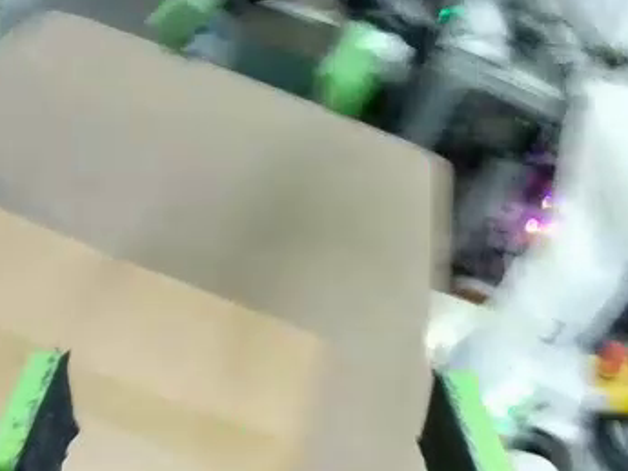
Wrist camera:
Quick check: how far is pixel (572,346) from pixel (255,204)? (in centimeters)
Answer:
About 39.6 centimeters
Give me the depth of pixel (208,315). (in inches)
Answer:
About 16.8 inches
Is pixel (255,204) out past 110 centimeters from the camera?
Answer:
No
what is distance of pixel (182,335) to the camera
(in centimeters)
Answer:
About 40.9 centimeters
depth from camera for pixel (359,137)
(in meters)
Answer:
About 0.854 meters
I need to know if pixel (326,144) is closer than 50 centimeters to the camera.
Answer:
No
